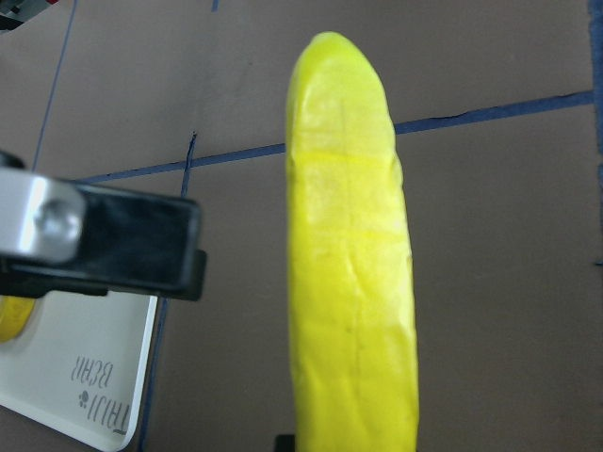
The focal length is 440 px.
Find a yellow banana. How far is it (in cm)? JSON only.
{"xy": [352, 334], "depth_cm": 12.2}
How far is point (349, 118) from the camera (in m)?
0.14
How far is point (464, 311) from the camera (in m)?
0.30
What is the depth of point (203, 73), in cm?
53.5
